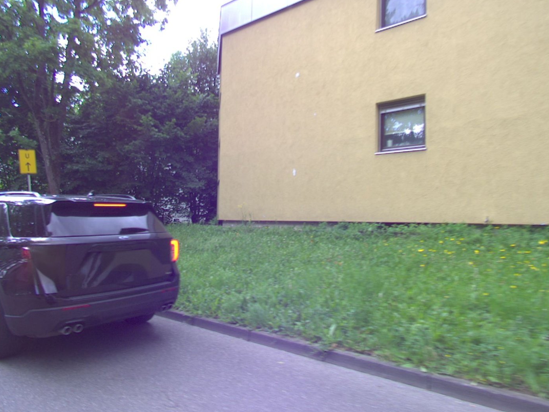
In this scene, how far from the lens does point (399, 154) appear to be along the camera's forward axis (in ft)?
28.3

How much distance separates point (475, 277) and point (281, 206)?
18.5ft

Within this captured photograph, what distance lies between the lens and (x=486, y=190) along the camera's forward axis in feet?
25.1

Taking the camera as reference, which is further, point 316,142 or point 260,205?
point 260,205

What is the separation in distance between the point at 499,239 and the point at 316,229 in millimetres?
3518

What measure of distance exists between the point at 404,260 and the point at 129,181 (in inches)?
413

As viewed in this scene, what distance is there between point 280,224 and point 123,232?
6877 millimetres

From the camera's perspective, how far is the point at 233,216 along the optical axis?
11.5 meters

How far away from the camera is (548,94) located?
7.14m

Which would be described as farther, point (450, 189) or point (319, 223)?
point (319, 223)

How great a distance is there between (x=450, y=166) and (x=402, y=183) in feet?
3.17

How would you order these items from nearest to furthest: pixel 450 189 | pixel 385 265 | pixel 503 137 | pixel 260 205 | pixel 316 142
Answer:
pixel 385 265 → pixel 503 137 → pixel 450 189 → pixel 316 142 → pixel 260 205

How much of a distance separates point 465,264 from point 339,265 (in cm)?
179

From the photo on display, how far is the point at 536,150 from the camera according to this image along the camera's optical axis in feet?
23.8

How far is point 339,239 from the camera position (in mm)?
8372

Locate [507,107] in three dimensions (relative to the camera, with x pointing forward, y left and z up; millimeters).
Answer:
(7470, -4169, 1731)

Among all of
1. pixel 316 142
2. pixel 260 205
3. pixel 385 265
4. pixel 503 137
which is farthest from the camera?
pixel 260 205

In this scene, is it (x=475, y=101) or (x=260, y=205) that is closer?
(x=475, y=101)

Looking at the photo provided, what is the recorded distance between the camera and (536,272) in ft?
17.6

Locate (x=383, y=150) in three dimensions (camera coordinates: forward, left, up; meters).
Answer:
(8.82, -2.36, 1.17)

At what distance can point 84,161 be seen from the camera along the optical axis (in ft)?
44.1

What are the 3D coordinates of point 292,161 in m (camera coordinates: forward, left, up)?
(10.31, -0.45, 1.14)

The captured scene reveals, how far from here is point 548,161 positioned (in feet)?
23.4
